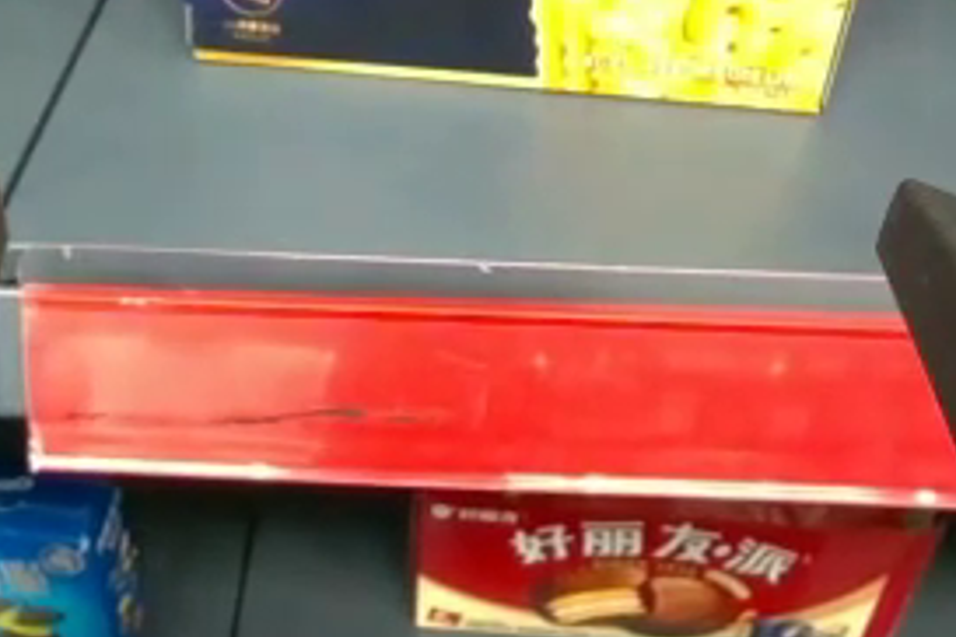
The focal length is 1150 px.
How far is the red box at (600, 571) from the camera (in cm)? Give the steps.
Actual span ≈ 26.0 cm
Edges: (417, 564), (914, 585)
Span in pixels = sqrt((914 - 417)^2 + (585 - 564)^2) = 497 px
Depth = focal length * actual span / span in pixels = 1150 * 26.0 / 497 = 60.2 cm
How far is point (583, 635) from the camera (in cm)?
63.1
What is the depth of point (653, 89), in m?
0.317
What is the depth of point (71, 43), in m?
0.322
